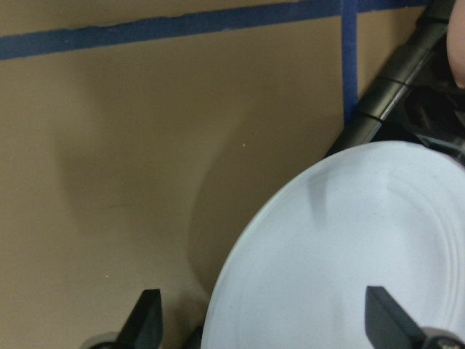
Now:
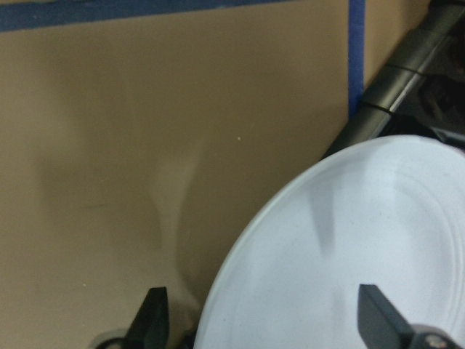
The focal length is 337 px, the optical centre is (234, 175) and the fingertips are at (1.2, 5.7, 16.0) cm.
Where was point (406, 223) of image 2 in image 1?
[400, 223]
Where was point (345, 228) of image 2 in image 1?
[342, 227]
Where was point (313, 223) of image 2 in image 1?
[313, 221]
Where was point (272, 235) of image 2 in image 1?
[275, 231]
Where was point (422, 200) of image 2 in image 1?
[414, 201]
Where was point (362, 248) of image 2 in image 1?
[358, 246]
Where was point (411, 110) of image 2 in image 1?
[398, 119]
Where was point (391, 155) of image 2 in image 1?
[383, 158]
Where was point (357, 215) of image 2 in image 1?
[353, 215]
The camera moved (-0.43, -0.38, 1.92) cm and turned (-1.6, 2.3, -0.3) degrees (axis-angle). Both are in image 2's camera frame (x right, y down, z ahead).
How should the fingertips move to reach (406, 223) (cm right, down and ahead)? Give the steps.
Match in image 1: (400, 223)
Lens distortion: small
Without the rotation = (400, 223) rotated by (1.6, -2.3, 0.3) degrees = (383, 213)
Disparity in x = 383 - 406 = -23 px
Pixels from centre = 383 - 234 = 149 px
Depth = (focal length * move right - pixels from centre * move ahead) / disparity = (337 * (-0.43) - 149 * 1.92) / (-23) = (-144.91 - 286.08) / (-23) = -430.99 / (-23) = 18.7 cm
Right of the camera = (x - centre x) * depth / focal length = (406 - 234) * 18.7 / 337 = 9.5 cm
Down from the camera = (y - centre y) * depth / focal length = (223 - 175) * 18.7 / 337 = 2.7 cm
Offset = (right, down, depth) - fingertips = (9.5, 2.7, 18.7) - (1.2, 5.7, 16.0) = (8.3, -3.0, 2.7) cm
Between the fingers? no
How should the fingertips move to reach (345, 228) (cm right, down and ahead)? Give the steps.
Match in image 1: (342, 227)
Lens distortion: small
Without the rotation = (342, 227) rotated by (1.6, -2.3, 0.3) degrees = (327, 217)
Disparity in x = 327 - 345 = -18 px
Pixels from centre = 327 - 234 = 93 px
Depth = (focal length * move right - pixels from centre * move ahead) / disparity = (337 * (-0.43) - 93 * 1.92) / (-18) = (-144.91 - 178.56) / (-18) = -323.47 / (-18) = 18.0 cm
Right of the camera = (x - centre x) * depth / focal length = (345 - 234) * 18.0 / 337 = 5.9 cm
Down from the camera = (y - centre y) * depth / focal length = (228 - 175) * 18.0 / 337 = 2.8 cm
Offset = (right, down, depth) - fingertips = (5.9, 2.8, 18.0) - (1.2, 5.7, 16.0) = (4.7, -2.9, 2.0) cm
Between the fingers? no
